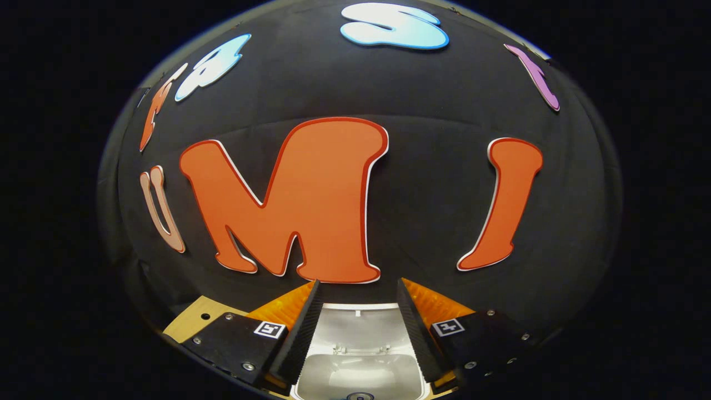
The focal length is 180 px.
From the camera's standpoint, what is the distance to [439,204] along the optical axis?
0.778 feet

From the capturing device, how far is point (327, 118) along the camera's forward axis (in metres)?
0.191

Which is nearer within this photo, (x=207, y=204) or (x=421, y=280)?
(x=207, y=204)

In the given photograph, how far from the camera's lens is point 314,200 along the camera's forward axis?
9.18 inches

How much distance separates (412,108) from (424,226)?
0.190m

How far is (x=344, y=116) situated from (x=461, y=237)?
0.907ft

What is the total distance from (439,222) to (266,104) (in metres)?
0.316

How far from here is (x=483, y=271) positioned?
31.1 centimetres

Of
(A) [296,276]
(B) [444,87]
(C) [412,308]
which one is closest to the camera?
(C) [412,308]

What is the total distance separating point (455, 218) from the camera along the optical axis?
9.72 inches

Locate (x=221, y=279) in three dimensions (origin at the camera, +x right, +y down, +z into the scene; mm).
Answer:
(-380, 236, 347)

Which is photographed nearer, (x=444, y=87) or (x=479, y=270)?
(x=444, y=87)

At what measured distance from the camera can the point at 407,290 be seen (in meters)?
0.118

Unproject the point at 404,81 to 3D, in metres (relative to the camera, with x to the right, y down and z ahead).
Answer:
(0.061, -0.178, 0.170)

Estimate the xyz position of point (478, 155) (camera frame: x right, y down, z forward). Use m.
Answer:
(0.175, -0.080, 0.204)

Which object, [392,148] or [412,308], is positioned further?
[392,148]

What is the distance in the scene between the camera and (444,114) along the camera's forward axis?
18.4cm

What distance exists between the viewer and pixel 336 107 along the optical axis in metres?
0.186

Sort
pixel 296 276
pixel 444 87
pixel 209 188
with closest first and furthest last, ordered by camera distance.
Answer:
pixel 444 87 → pixel 209 188 → pixel 296 276

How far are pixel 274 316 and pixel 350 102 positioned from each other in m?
0.245

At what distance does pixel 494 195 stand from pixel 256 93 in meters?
0.401

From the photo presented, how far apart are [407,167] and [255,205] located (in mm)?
221

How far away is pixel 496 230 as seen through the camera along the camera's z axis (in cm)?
25.5
